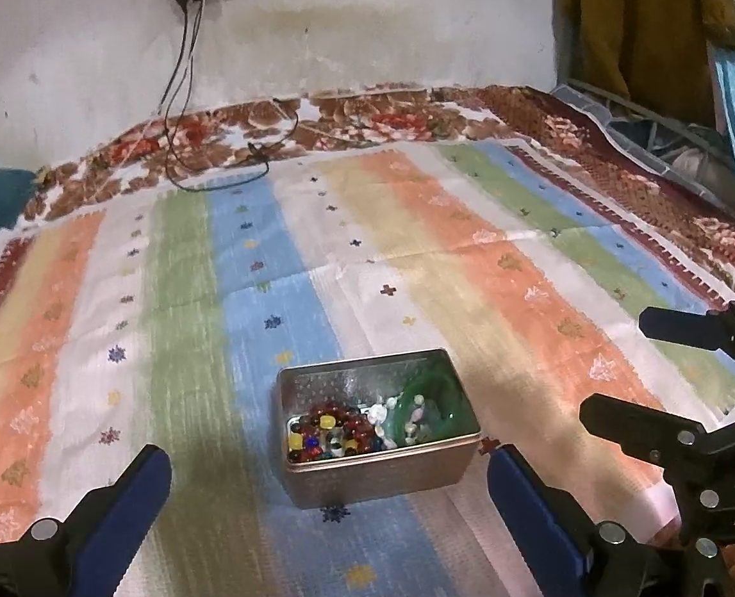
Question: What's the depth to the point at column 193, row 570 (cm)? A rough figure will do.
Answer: About 22 cm

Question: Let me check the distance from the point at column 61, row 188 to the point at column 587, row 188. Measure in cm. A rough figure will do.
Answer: About 128 cm

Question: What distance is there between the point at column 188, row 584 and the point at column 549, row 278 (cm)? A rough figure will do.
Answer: About 55 cm

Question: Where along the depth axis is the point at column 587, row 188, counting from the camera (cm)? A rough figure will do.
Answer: About 82 cm

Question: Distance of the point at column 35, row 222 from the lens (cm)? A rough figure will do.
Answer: About 66 cm

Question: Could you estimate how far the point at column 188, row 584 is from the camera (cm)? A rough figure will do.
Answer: About 21 cm

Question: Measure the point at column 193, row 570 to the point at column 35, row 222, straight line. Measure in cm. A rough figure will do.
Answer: About 87 cm

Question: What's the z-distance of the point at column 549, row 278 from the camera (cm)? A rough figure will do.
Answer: About 52 cm

